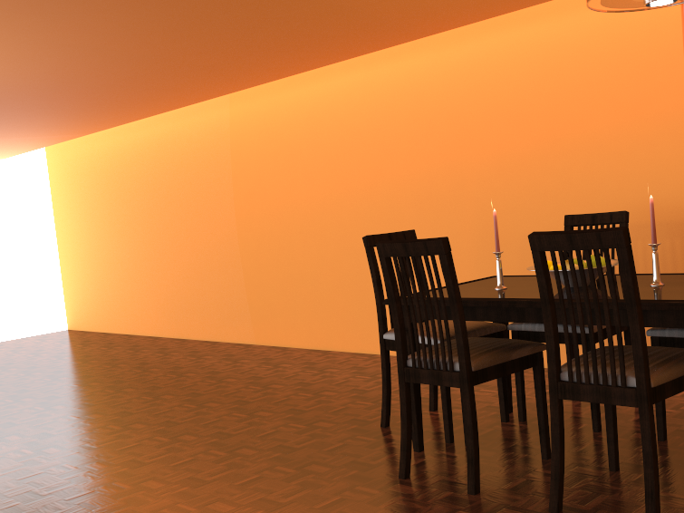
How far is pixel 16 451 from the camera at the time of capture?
11.6 feet

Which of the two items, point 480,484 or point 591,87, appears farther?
point 591,87

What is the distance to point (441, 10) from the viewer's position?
343 centimetres

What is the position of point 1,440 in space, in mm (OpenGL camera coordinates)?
(-1596, -860, -3778)

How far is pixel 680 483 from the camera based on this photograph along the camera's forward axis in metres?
2.38

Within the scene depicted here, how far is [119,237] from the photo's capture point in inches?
282

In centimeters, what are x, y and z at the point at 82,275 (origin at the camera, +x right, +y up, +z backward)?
(-248, -19, -774)

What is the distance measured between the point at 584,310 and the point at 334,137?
2.94m

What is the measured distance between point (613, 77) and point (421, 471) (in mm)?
2097

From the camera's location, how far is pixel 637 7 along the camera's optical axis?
260cm

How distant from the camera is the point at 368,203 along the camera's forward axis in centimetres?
492

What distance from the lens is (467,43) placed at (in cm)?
428

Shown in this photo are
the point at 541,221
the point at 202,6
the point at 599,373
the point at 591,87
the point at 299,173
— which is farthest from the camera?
the point at 299,173

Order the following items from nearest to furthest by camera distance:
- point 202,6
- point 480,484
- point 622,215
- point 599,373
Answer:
1. point 599,373
2. point 480,484
3. point 202,6
4. point 622,215

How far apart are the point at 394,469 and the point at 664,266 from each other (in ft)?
5.57

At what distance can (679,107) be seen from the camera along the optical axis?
11.5ft

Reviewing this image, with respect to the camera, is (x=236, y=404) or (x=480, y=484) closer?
(x=480, y=484)

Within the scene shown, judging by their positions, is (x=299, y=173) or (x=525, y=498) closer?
(x=525, y=498)

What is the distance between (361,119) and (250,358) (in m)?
1.73

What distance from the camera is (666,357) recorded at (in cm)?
221

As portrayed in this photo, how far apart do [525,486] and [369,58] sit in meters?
3.01

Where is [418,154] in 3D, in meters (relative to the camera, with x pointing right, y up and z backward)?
(0.44, 0.58, -4.60)

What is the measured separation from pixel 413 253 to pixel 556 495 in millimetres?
823
